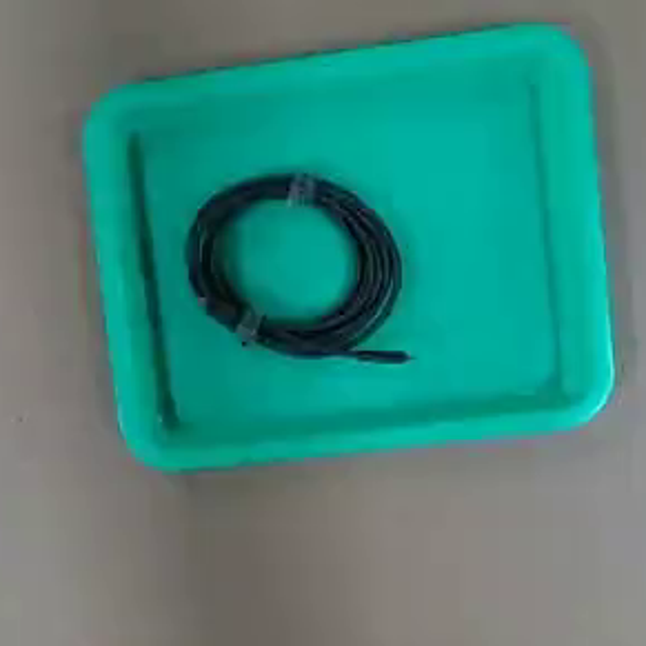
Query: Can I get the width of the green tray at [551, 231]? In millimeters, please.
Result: 342
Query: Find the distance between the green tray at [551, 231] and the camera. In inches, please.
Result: 23
